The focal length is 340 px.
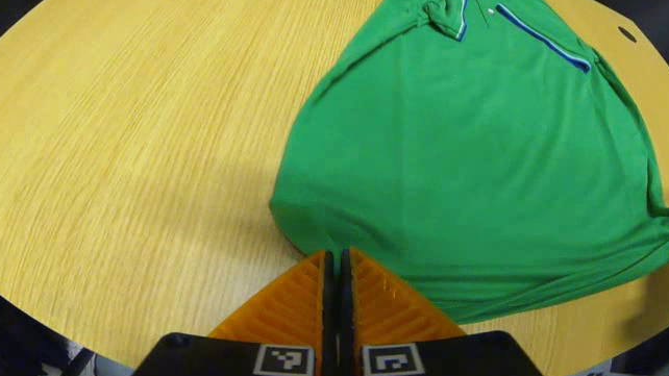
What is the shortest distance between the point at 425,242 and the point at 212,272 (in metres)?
0.12

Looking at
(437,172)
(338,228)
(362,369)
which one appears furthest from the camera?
(437,172)

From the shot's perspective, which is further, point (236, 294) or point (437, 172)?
point (437, 172)

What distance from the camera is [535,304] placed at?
0.569ft

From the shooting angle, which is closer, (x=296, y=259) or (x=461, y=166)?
(x=296, y=259)

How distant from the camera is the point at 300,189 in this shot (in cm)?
19.3

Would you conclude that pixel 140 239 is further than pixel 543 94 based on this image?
No

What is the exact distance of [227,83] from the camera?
0.22 metres

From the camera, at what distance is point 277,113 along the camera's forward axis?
21.7cm

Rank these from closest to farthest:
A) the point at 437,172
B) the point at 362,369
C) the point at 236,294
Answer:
the point at 362,369, the point at 236,294, the point at 437,172

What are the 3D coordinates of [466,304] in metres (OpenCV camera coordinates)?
(0.073, 0.080, 0.172)

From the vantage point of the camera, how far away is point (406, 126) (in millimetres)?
222

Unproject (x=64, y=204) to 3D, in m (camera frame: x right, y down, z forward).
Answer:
(-0.173, 0.024, 0.163)

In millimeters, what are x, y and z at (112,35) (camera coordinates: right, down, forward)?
(-212, -147, 228)

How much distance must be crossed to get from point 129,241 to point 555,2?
0.67m

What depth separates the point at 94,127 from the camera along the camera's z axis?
190 mm

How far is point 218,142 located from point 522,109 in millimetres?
241

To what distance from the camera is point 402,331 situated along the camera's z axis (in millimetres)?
96

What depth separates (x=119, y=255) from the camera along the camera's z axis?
0.526 ft

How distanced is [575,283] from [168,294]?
0.25 m

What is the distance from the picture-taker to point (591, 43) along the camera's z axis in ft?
1.11

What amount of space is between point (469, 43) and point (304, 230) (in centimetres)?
25.5

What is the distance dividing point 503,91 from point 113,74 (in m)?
0.33
